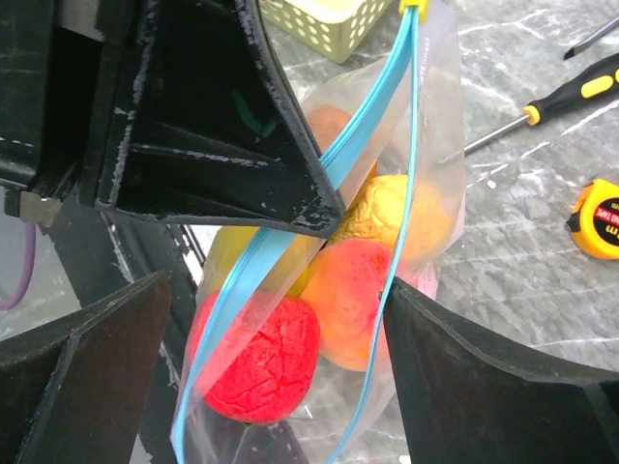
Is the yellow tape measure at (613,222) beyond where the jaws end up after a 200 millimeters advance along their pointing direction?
no
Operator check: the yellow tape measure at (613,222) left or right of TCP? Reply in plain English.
Right, judging by the image.
